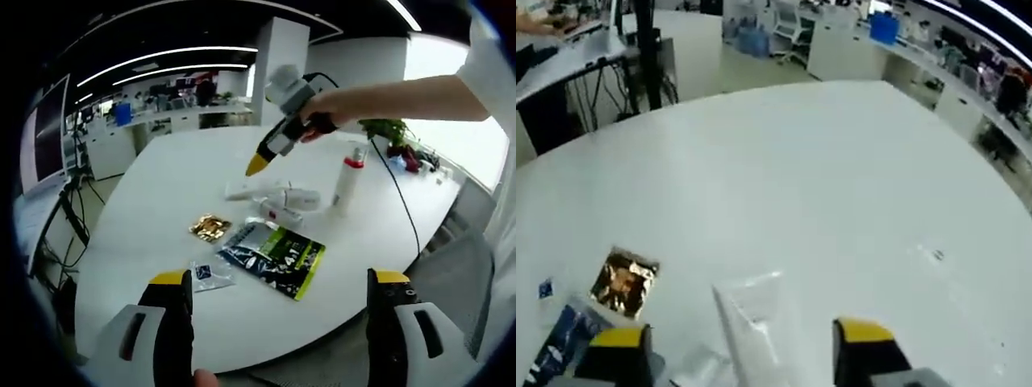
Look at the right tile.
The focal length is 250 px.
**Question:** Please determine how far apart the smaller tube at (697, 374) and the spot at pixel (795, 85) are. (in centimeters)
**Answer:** In the real scene, the smaller tube at (697, 374) and the spot at pixel (795, 85) are separated by 60.2 centimeters, point to point.

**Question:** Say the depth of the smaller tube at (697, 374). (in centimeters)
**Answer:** By my estimate, the smaller tube at (697, 374) is 13.8 centimeters from the camera.

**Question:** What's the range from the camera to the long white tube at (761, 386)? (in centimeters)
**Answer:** Along the camera's viewing axis, the long white tube at (761, 386) is 15.5 centimeters out.

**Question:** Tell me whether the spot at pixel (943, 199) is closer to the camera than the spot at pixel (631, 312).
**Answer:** No

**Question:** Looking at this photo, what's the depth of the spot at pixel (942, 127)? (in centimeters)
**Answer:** The distance from the camera to the spot at pixel (942, 127) is 62.1 centimeters.

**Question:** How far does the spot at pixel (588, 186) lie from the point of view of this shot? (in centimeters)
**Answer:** By my estimate, the spot at pixel (588, 186) is 26.8 centimeters from the camera.

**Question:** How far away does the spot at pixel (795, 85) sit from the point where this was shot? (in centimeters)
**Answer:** From where the picture was taken, the spot at pixel (795, 85) is about 57.2 centimeters away.

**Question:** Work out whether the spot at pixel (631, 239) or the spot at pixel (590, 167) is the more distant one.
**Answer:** Of the spot at pixel (631, 239) and the spot at pixel (590, 167), the one with the larger depth is the spot at pixel (590, 167).

